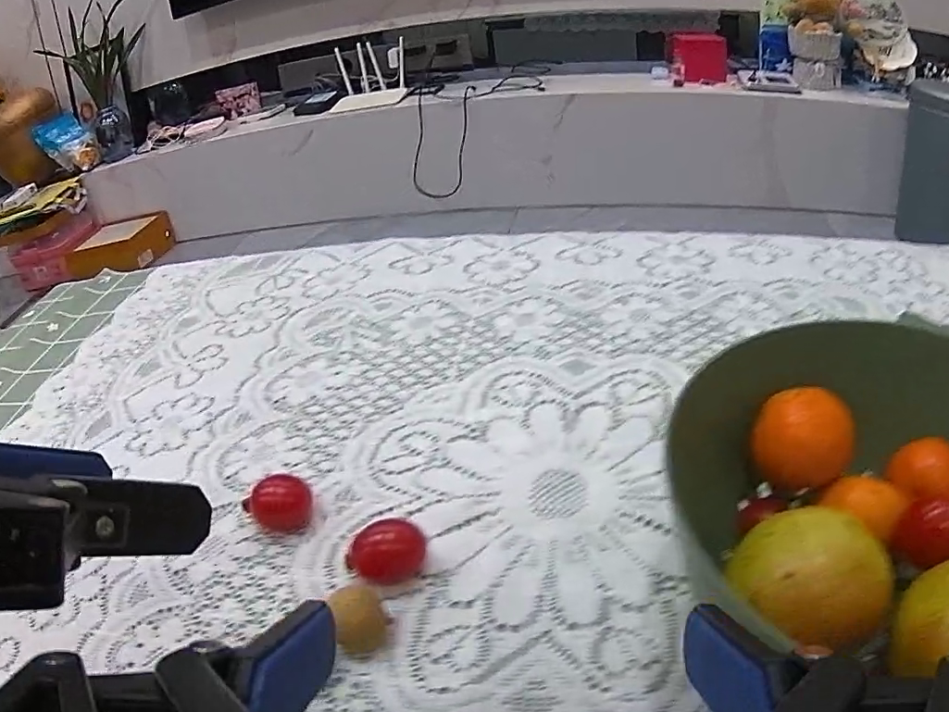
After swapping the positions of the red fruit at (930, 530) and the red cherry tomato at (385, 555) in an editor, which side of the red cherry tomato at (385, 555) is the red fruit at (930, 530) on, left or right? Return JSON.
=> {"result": "left"}
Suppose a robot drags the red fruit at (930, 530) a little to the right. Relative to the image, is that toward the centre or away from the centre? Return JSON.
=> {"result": "away from the centre"}
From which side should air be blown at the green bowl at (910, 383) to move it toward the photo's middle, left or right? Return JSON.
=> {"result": "right"}
